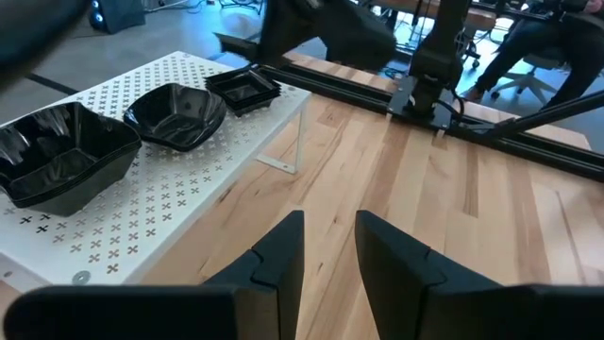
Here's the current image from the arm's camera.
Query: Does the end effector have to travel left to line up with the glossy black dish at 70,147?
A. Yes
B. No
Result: A. Yes
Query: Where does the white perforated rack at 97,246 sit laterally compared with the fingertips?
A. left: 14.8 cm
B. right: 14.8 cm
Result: A. left: 14.8 cm
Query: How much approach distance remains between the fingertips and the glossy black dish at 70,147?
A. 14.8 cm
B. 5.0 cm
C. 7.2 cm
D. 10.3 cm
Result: A. 14.8 cm
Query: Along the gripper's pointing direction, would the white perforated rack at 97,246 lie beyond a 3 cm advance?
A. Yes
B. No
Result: A. Yes
